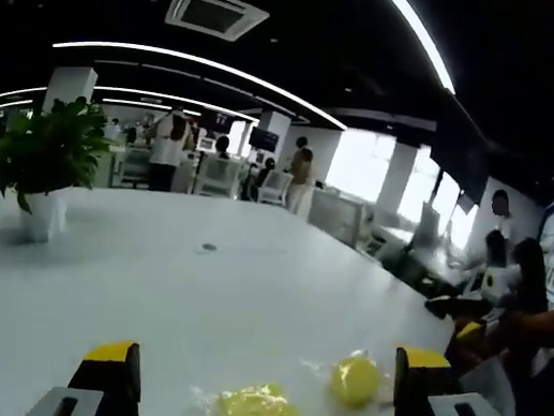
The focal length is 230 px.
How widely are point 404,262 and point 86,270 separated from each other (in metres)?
1.16

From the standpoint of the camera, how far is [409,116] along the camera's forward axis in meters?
3.54

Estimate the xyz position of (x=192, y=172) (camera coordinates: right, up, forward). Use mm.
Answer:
(-1167, 526, 3000)

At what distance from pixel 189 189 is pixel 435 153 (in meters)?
2.98

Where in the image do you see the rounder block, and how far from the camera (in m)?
(355,380), 0.230 m

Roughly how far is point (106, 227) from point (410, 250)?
1.16 meters

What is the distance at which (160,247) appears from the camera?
1.656 ft

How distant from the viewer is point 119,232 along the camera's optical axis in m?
0.50

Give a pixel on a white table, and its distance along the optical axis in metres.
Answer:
[181, 294], 0.364 metres

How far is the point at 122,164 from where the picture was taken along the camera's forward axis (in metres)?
2.58

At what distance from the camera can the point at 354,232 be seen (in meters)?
1.68

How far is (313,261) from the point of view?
0.72 m

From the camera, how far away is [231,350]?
0.912 feet

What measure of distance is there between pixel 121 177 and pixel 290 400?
329.1 centimetres

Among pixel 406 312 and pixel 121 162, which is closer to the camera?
pixel 406 312

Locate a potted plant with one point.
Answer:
(47,160)

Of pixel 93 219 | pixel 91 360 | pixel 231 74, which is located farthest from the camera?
pixel 231 74

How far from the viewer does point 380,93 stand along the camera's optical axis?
3334 millimetres

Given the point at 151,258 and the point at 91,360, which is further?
the point at 151,258

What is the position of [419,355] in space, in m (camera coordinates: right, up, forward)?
(0.070, -0.067, 0.076)
